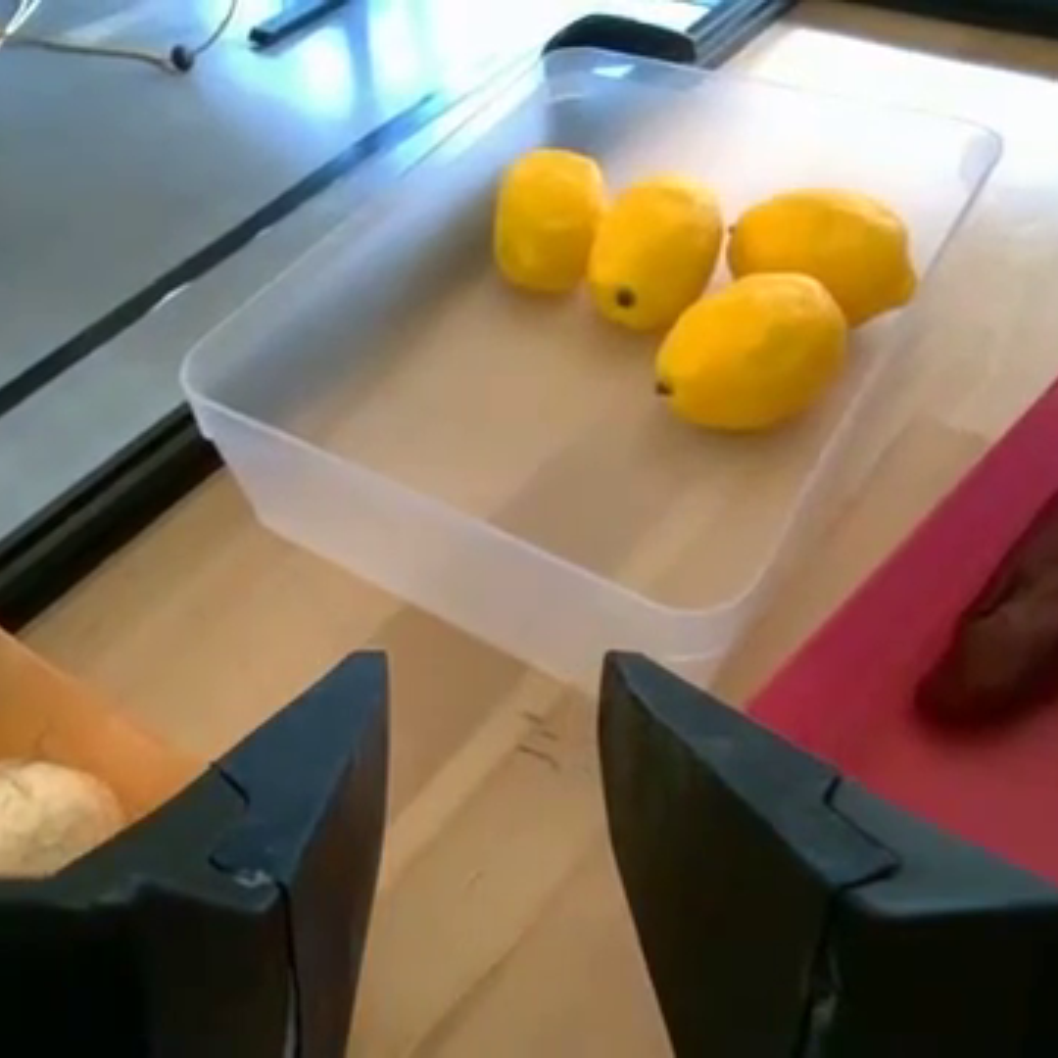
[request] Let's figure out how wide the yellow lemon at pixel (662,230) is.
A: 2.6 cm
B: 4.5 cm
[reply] B
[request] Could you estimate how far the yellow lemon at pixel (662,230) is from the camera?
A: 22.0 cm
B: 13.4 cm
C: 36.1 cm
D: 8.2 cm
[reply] C
